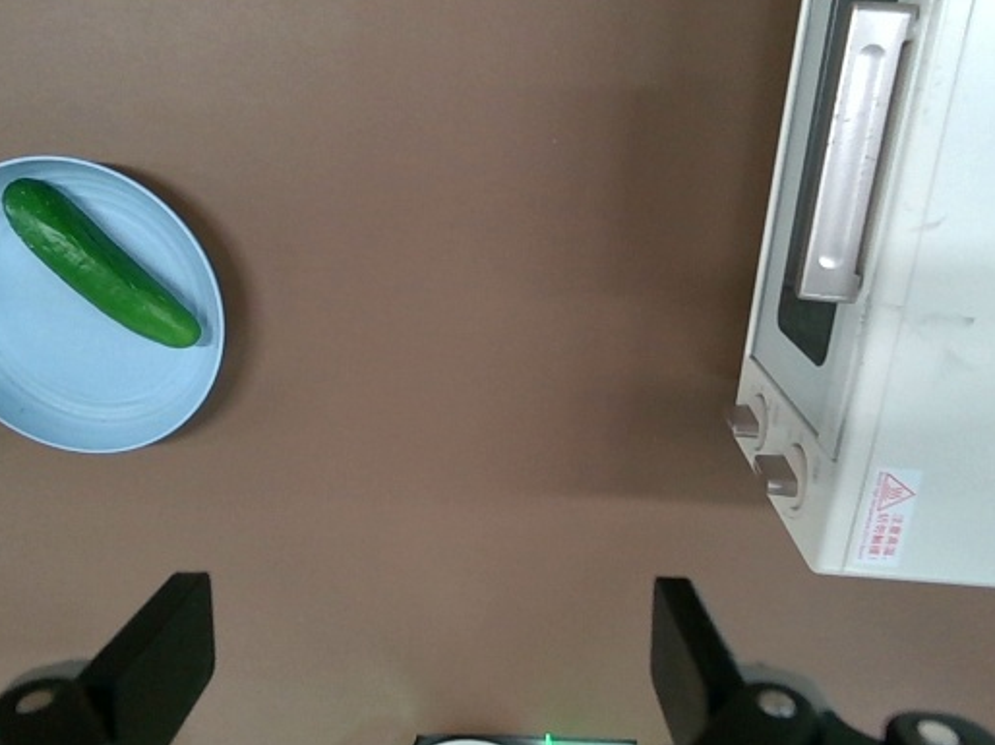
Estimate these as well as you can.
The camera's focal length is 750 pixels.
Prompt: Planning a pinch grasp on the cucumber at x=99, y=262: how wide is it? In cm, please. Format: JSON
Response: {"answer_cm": 4.4}

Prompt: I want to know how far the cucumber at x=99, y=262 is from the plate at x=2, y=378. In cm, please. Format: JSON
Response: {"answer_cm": 14.5}

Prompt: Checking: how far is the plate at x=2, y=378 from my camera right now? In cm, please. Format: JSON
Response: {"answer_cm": 56.8}

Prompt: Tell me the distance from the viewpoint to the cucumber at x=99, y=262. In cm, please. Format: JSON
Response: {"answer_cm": 51.4}

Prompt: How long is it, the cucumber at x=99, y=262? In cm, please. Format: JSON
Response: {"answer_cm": 15.9}

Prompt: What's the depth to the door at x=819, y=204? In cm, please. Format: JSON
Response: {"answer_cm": 34.3}

